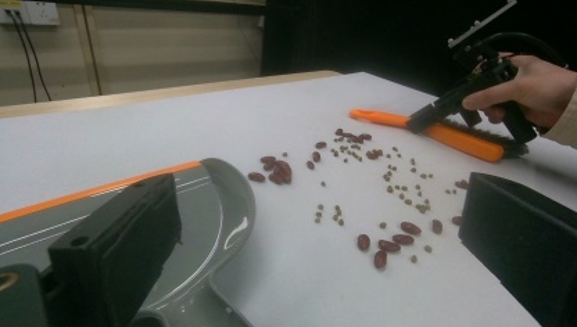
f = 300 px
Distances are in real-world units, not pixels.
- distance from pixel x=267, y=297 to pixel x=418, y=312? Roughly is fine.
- 0.09 m.
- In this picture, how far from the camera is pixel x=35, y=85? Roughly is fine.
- 1.15 m.
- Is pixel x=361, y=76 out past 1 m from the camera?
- No.
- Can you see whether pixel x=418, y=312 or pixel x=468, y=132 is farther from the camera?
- Pixel x=468, y=132.
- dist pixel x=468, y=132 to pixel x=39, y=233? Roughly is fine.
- 0.48 m.
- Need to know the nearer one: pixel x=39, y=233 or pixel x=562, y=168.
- Pixel x=39, y=233.
